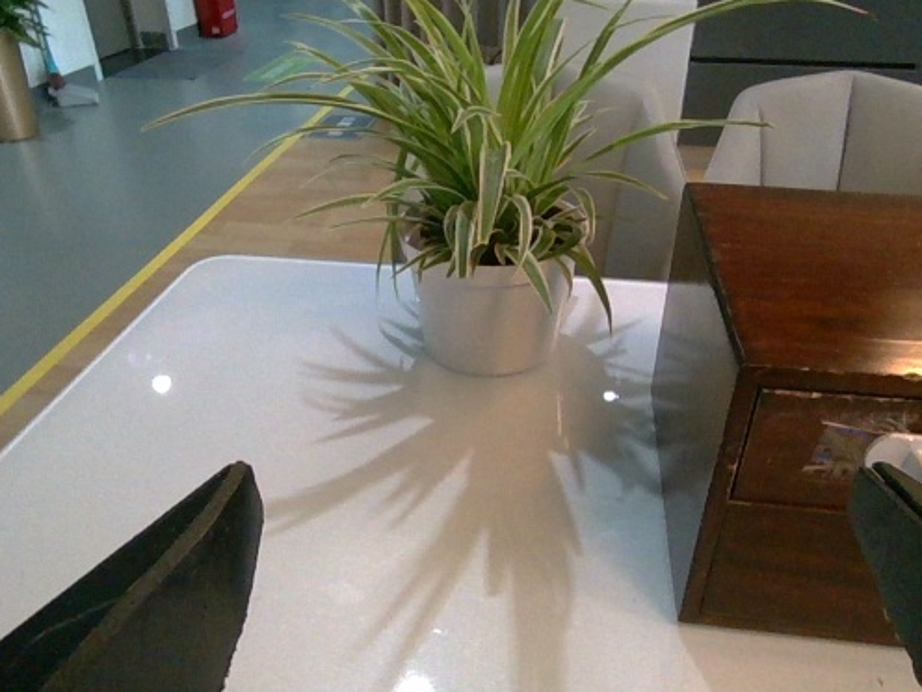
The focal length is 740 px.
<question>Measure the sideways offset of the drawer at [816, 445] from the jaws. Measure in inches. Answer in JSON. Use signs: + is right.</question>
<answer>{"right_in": 6.6}</answer>
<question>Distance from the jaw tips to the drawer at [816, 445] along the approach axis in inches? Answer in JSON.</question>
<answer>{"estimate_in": 8.9}</answer>
